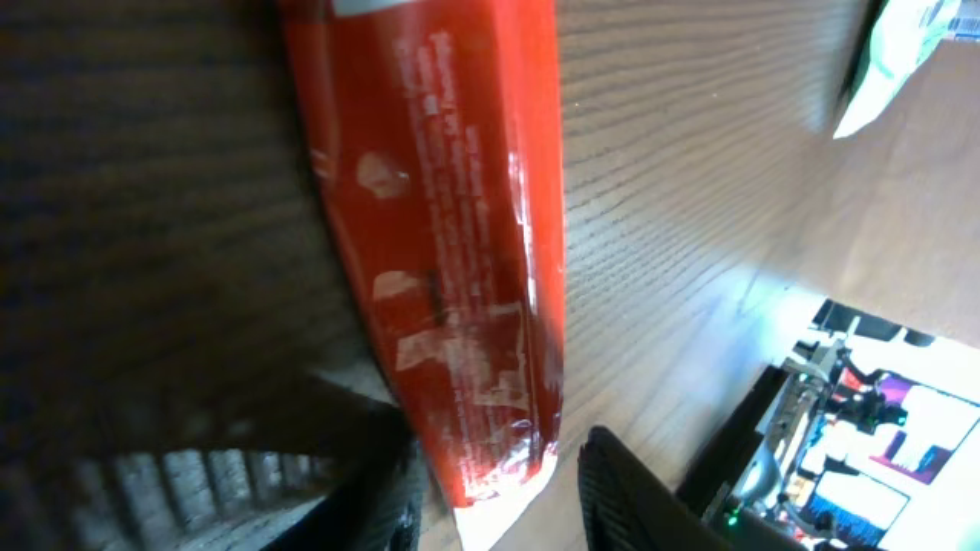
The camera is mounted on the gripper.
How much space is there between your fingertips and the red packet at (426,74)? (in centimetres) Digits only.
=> 6.9
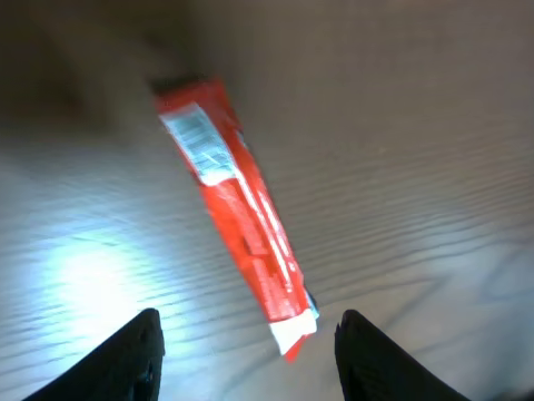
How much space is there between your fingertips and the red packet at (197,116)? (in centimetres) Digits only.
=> 8.2
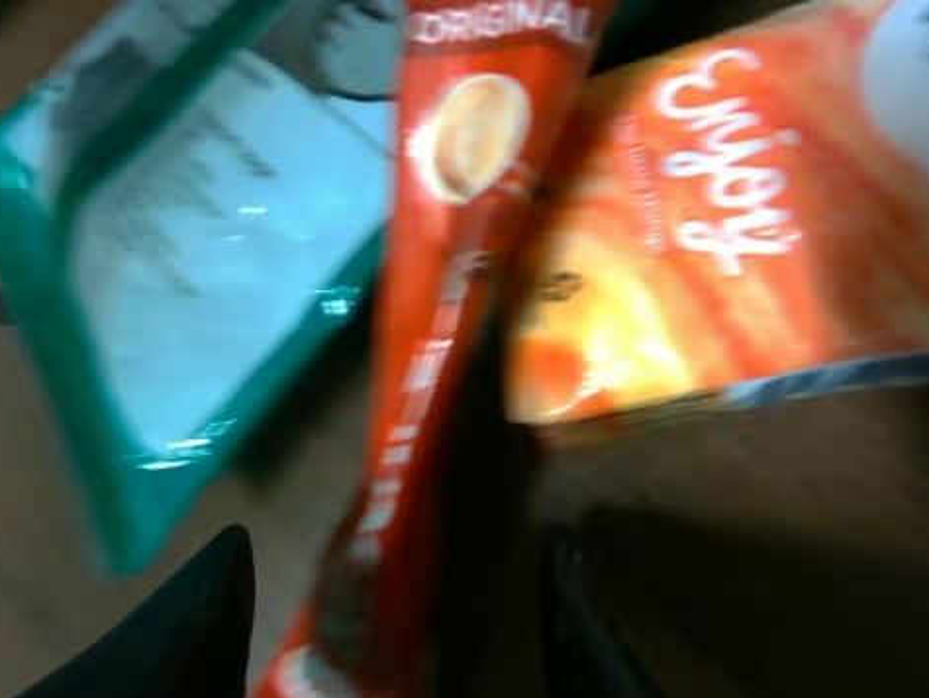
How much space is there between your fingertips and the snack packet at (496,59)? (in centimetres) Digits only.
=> 7.6
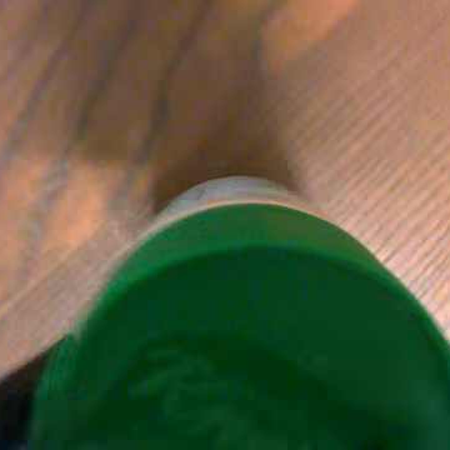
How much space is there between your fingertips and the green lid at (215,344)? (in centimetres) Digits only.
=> 3.2
